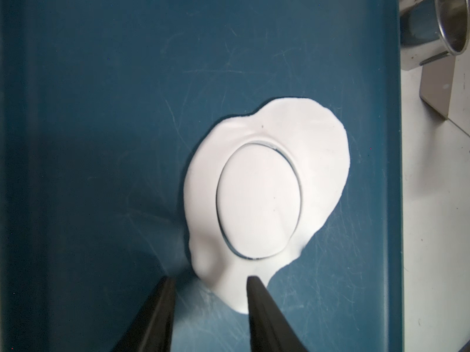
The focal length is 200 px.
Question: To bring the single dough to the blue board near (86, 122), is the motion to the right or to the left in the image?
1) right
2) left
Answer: 2

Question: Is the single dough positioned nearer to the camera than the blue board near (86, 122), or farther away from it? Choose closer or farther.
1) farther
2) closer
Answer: 1

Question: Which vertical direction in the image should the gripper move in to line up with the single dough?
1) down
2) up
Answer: 2

